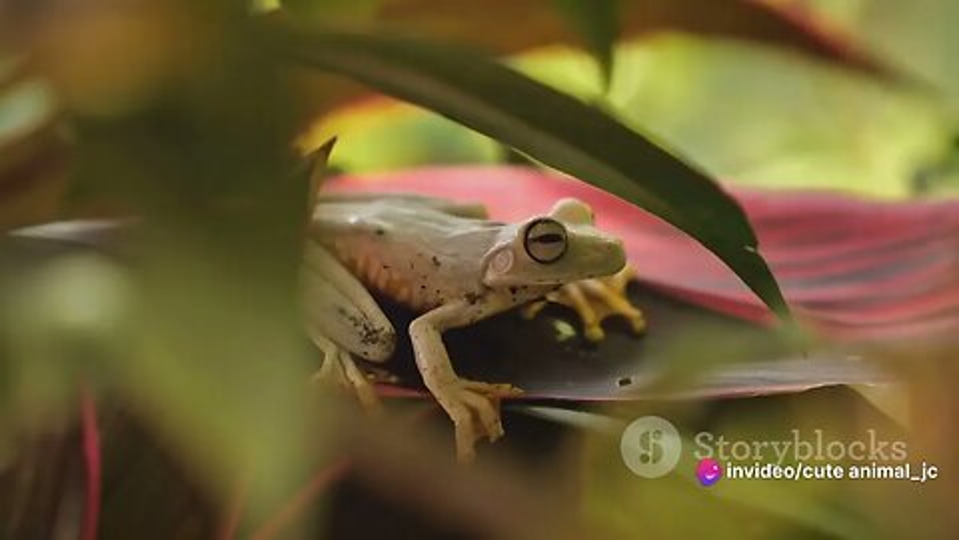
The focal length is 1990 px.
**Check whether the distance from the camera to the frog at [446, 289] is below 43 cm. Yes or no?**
Yes.

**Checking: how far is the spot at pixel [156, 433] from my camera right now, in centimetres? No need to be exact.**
30 cm.

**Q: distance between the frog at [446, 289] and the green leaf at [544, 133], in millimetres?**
31 mm.

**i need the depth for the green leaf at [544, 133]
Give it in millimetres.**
288 mm.

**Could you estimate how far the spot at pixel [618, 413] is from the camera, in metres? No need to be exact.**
0.30 m.

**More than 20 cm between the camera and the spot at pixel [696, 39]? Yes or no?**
Yes.

